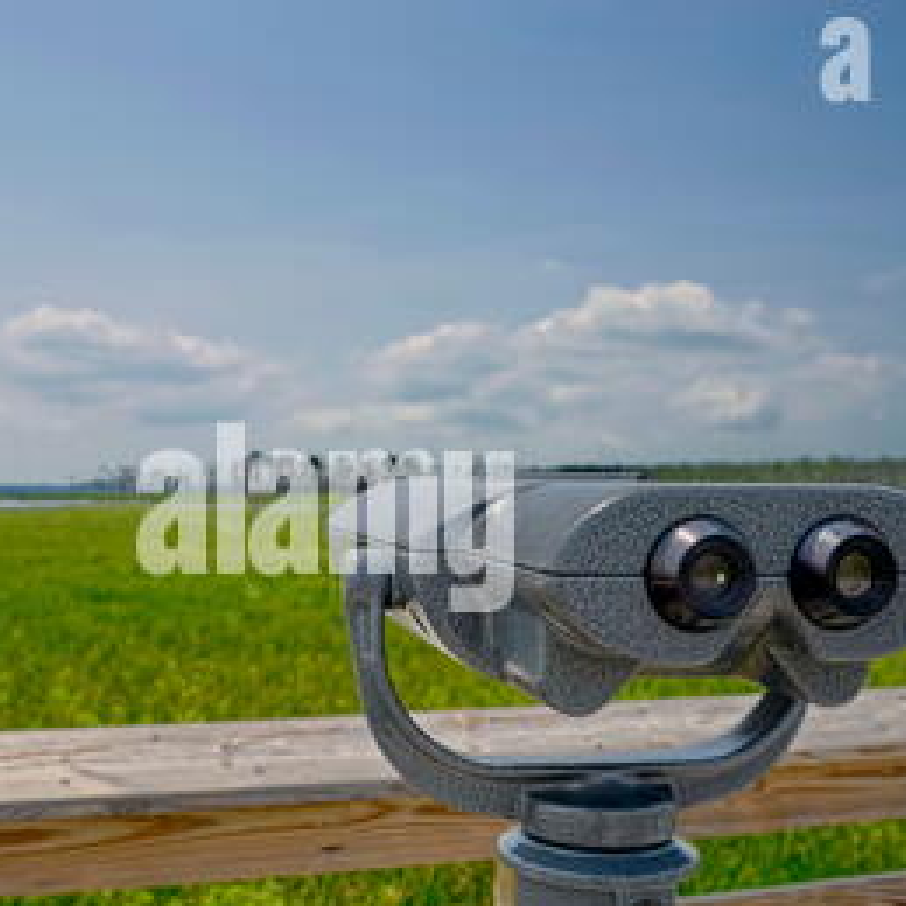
estimated 3D distance, pixel x=652, y=536 to the metal handle at x=533, y=774 (cm):
17.0
farther object (the metal handle at x=533, y=774 | pixel x=652, y=536):
metal handle at x=533, y=774
pixel x=554, y=893 depth value (cm):
76.0
